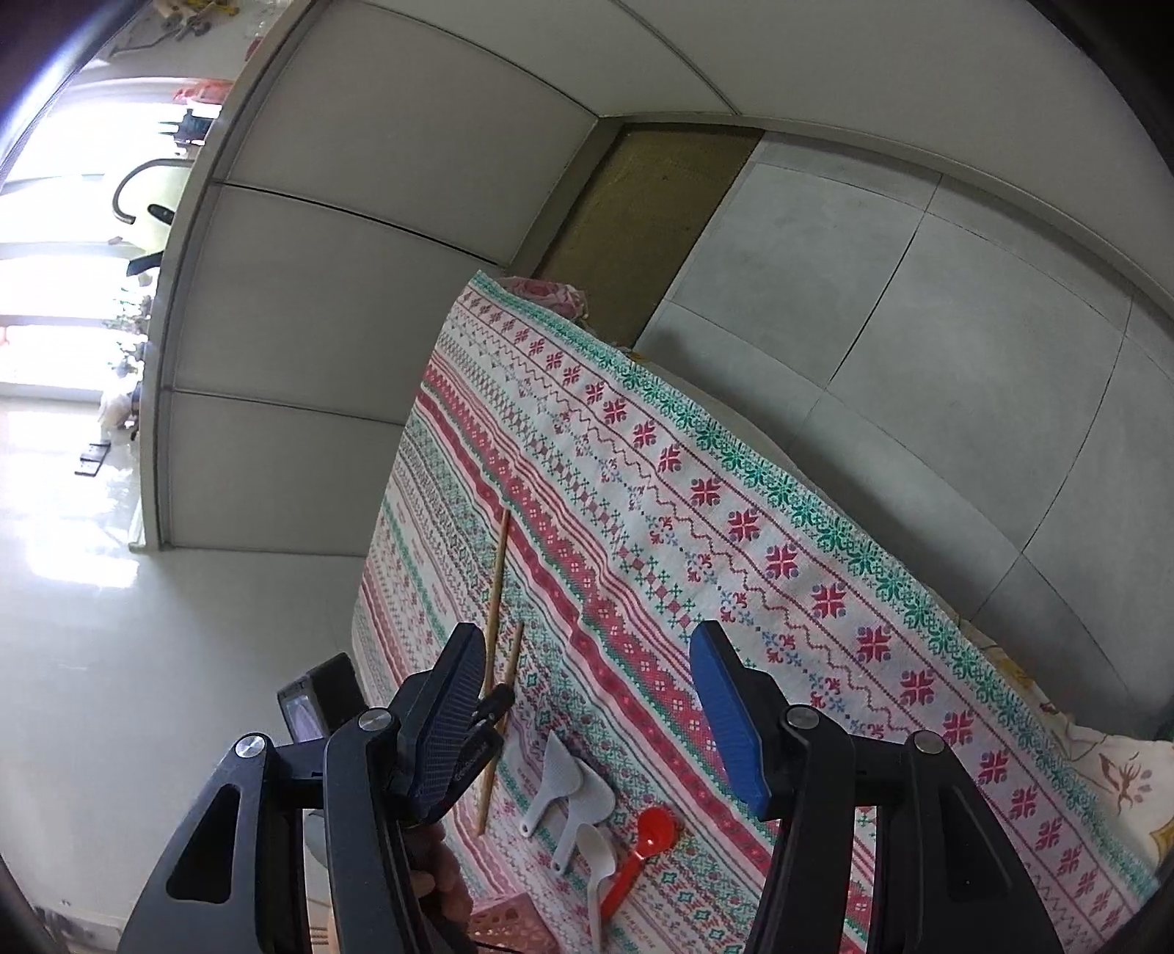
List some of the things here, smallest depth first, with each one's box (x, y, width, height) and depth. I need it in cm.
1. red plastic spoon: [601, 806, 77, 115], 22.0 cm
2. white plastic scoop: [576, 824, 40, 130], 25.7 cm
3. white plastic scoop: [551, 759, 65, 115], 26.1 cm
4. white plastic scoop: [519, 732, 64, 106], 28.0 cm

